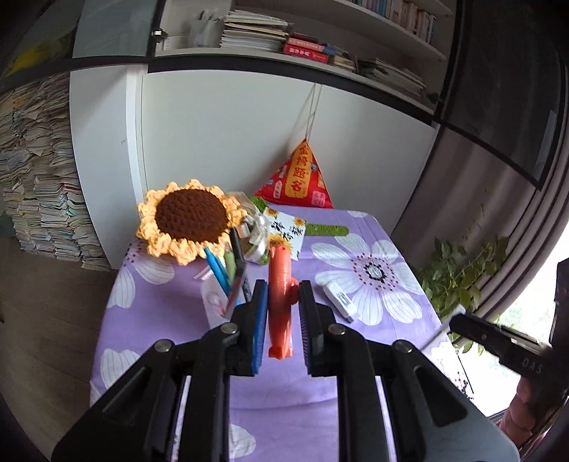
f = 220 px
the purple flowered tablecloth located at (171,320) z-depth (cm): 25.8
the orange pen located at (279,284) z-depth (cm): 12.0
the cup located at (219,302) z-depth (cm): 20.9
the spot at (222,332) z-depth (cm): 7.5
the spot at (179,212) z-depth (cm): 32.4
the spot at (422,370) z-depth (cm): 5.2
